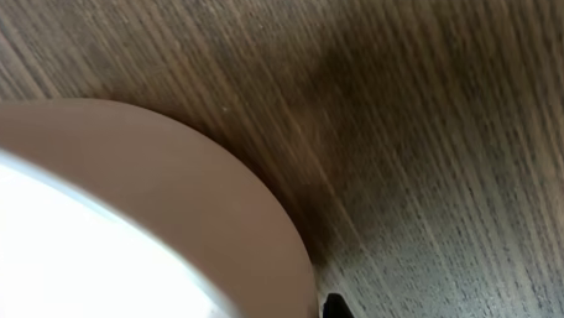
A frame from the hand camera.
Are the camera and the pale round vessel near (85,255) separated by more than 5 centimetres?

yes

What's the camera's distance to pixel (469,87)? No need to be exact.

It's 8 centimetres away.

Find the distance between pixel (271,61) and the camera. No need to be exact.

9 centimetres from the camera.

